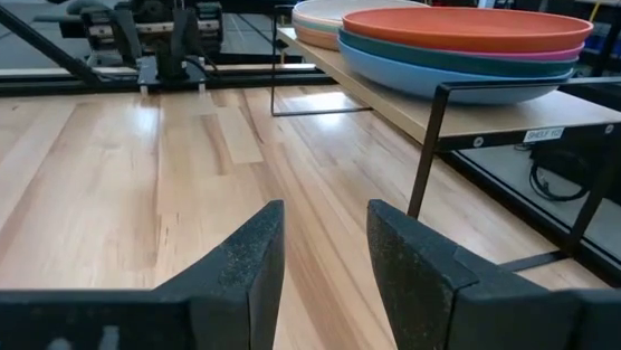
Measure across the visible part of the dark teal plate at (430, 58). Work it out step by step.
Actual span ≈ 16.7 cm
Edges: (344, 43), (567, 72)
Span in pixels = sqrt((567 - 344)^2 + (72 - 43)^2) = 225 px
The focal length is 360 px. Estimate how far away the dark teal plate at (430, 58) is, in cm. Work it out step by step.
Distance = focal length * actual span / span in pixels = 360 * 16.7 / 225 = 26.7 cm
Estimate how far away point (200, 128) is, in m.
0.571
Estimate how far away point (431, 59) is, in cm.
25.1
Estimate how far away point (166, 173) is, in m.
0.446
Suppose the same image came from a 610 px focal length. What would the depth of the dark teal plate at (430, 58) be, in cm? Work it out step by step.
Distance = focal length * actual span / span in pixels = 610 * 16.7 / 225 = 45.3 cm
